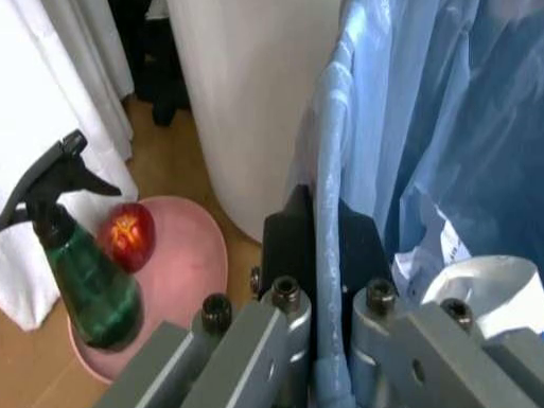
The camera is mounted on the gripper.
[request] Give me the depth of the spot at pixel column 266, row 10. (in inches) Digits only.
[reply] 10.9
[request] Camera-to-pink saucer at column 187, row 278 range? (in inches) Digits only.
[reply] 18.9
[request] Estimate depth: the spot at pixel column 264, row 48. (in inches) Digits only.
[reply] 11.9
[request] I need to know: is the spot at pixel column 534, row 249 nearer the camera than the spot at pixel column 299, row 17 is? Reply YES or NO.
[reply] YES
